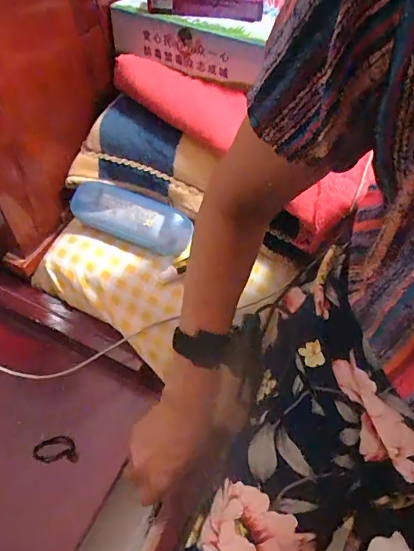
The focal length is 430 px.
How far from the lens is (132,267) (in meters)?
0.55

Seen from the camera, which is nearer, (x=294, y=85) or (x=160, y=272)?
(x=294, y=85)

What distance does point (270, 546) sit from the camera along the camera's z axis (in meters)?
0.39

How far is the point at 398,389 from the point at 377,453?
3.29 inches

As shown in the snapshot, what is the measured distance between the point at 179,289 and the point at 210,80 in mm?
266

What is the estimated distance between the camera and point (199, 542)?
419 mm

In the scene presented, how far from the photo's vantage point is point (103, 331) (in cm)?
56.2

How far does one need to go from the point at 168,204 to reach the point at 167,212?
0.01 metres

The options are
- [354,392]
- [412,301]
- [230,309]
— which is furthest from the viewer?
[230,309]

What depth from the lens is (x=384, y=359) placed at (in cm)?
34.6

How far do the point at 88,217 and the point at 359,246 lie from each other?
339mm

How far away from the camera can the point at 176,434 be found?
452 mm

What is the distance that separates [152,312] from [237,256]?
153 mm

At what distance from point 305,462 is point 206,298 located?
178 mm

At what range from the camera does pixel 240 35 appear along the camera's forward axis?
490 mm

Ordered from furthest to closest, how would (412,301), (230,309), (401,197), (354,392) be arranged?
(230,309)
(354,392)
(412,301)
(401,197)

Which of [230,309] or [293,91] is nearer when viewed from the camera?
[293,91]

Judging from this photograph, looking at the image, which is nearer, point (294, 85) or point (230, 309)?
point (294, 85)

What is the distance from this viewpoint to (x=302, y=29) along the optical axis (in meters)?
0.22

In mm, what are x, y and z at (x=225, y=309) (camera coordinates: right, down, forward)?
(20, 35, 450)

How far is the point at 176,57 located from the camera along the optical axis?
529mm

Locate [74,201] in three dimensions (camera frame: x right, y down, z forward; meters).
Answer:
(-0.173, -0.098, 0.564)

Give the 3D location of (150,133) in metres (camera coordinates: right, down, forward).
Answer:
(-0.070, -0.178, 0.527)
